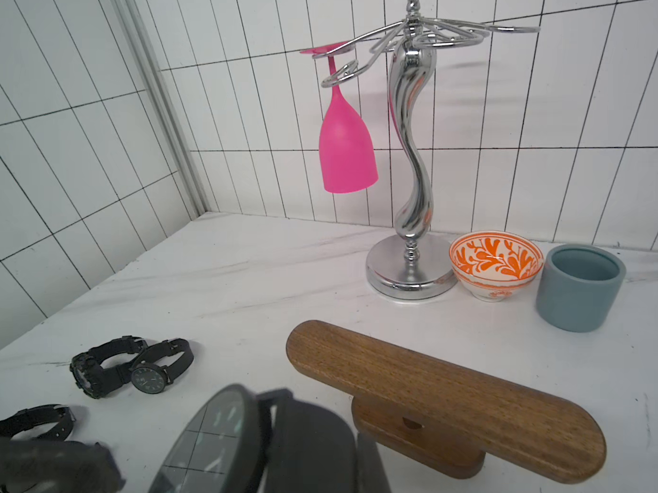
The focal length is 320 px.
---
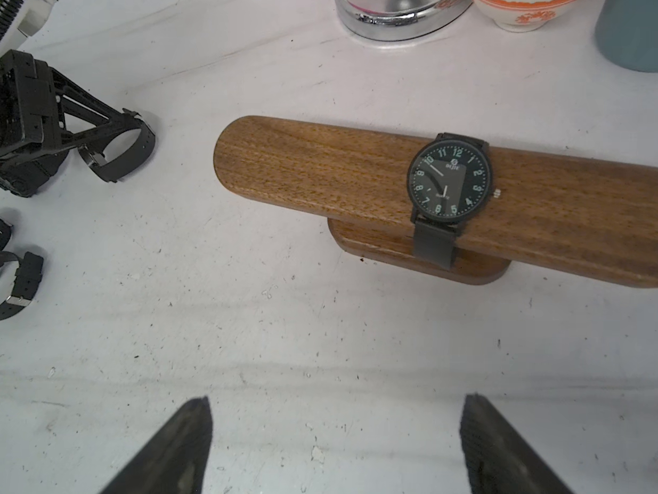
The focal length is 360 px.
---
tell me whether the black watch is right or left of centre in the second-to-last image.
left
